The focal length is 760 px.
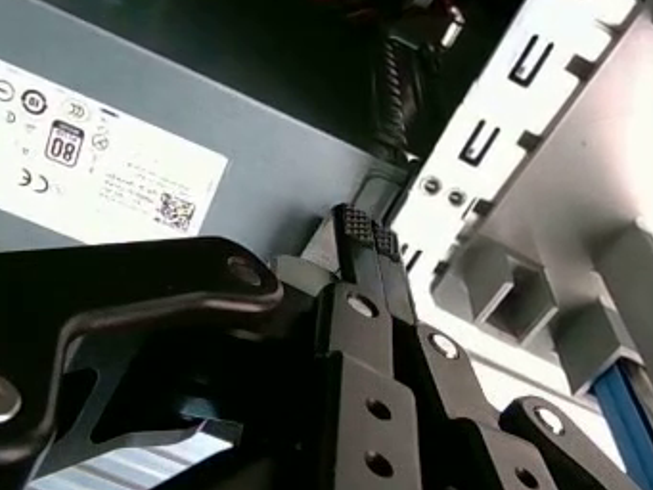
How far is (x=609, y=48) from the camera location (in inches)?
13.50

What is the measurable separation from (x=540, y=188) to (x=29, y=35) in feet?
0.835

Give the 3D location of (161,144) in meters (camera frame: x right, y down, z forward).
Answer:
(-0.044, -0.027, 0.206)

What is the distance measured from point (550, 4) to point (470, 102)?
27 millimetres

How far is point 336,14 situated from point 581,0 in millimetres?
161

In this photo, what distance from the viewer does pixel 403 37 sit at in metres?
0.327

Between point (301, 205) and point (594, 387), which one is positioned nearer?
point (301, 205)

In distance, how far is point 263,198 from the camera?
0.211 meters

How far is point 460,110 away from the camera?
0.182 metres

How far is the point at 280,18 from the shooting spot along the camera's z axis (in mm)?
276

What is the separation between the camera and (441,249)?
0.200 m

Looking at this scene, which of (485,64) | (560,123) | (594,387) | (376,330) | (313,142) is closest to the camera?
(376,330)

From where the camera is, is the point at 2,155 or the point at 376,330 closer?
the point at 376,330

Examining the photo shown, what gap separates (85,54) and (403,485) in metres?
0.153

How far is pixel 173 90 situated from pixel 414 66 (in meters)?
0.138

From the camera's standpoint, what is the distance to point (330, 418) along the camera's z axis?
0.284ft

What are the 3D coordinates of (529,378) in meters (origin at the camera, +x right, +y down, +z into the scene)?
(0.117, 0.077, 0.433)

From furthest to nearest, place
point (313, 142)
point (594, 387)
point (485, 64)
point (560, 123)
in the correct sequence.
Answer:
point (594, 387), point (560, 123), point (313, 142), point (485, 64)

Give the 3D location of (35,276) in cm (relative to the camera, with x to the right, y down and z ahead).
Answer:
(-3.5, 0.4, 9.1)

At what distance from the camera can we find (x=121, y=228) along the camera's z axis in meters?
0.218

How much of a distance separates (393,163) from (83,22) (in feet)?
0.285

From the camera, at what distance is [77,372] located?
9.0 centimetres

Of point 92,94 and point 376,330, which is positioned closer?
point 376,330
